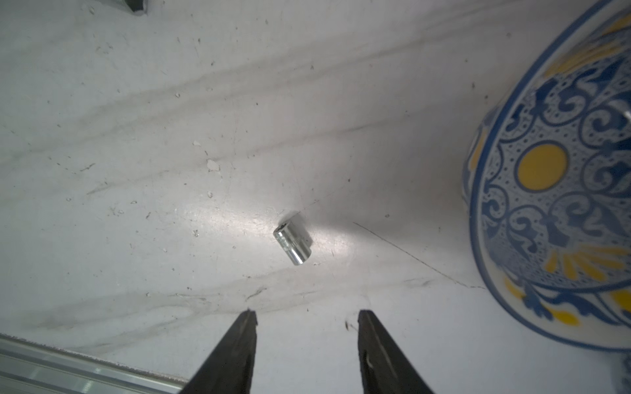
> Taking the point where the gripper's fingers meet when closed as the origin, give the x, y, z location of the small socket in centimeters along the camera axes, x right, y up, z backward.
(-1.0, 2.4, -4.4)
